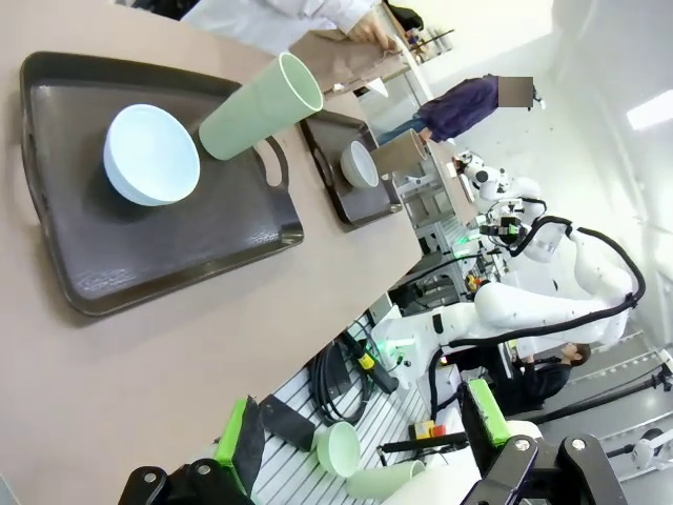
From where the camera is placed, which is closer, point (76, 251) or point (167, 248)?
point (76, 251)

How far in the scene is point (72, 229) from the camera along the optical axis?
0.302 meters

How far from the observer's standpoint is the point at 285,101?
42.8 centimetres

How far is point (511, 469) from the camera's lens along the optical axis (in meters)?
0.078

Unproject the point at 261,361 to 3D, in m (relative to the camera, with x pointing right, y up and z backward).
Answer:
(-0.095, -0.140, -0.514)

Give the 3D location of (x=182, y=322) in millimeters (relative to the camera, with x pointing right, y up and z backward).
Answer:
(-168, -70, -411)

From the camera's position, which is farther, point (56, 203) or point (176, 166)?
point (176, 166)

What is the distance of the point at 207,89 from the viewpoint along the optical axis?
1.817 feet

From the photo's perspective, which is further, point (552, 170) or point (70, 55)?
point (552, 170)

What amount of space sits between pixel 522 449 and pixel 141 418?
0.343 m

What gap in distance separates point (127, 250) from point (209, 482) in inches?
13.21

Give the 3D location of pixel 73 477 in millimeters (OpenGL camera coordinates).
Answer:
(-211, -178, -226)

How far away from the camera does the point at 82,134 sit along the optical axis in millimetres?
335

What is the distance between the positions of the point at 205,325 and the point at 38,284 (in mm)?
217

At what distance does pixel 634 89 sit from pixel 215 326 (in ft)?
13.406

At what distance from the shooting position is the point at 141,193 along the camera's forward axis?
0.328m

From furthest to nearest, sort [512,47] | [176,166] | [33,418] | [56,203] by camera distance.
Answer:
[512,47] > [176,166] > [56,203] > [33,418]

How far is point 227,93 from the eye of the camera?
0.596m

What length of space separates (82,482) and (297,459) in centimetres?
50.0

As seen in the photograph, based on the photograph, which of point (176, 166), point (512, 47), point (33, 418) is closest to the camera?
point (33, 418)

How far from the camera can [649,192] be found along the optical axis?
9.955ft

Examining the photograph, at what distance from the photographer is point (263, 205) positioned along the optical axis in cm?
61.6

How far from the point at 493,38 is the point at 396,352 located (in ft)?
15.860
